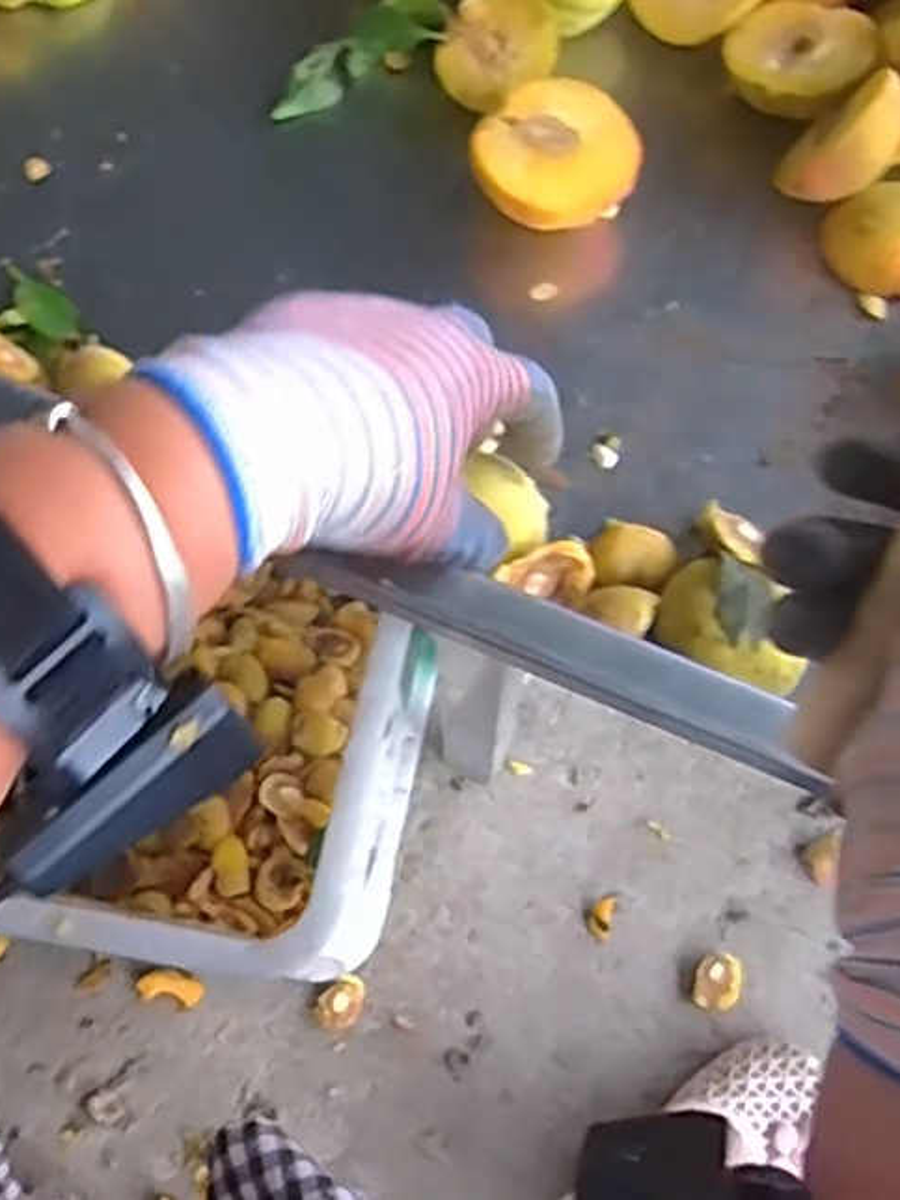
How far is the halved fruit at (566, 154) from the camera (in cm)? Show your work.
Opposite edges: (469, 154), (643, 154)
Real span ≈ 7.7 cm
Apparent span = 643 - 469 = 174 px
Focal length ≈ 1070 px
Depth = focal length × real span / apparent span = 1070 × 7.7 / 174 = 47.4 cm
